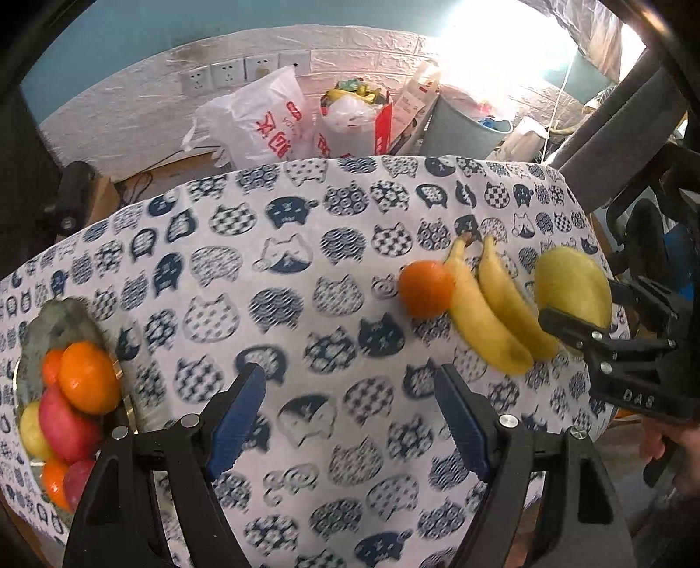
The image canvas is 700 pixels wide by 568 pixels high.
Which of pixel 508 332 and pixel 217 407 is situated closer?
pixel 217 407

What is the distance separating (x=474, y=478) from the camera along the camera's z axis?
6.87 inches

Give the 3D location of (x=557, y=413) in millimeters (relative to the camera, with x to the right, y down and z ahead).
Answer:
(224, 128, 201)

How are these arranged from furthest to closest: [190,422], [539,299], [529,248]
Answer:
[529,248] → [539,299] → [190,422]

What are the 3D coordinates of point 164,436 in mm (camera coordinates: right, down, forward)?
(-58, 45, 61)

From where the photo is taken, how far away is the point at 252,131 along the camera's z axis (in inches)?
19.14

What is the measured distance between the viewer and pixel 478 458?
6.3 cm

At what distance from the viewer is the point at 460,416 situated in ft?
0.272

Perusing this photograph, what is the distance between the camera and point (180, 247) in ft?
0.629

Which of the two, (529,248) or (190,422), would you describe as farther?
(529,248)

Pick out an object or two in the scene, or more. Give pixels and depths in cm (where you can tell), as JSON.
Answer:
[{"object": "grey bucket", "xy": [460, 126], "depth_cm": 56.1}, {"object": "red box", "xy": [379, 132], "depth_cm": 53.8}, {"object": "orange", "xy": [425, 289], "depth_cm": 20.0}, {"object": "grey bowl", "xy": [53, 324]}, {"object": "cat-print tablecloth", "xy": [285, 271], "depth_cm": 21.6}]

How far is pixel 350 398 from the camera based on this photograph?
0.192 m

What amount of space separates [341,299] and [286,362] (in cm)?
6.9

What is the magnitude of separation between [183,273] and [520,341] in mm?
309

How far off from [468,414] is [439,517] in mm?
168

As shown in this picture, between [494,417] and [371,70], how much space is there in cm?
81.6

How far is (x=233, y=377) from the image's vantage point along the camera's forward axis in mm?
174

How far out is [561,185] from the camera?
310 mm
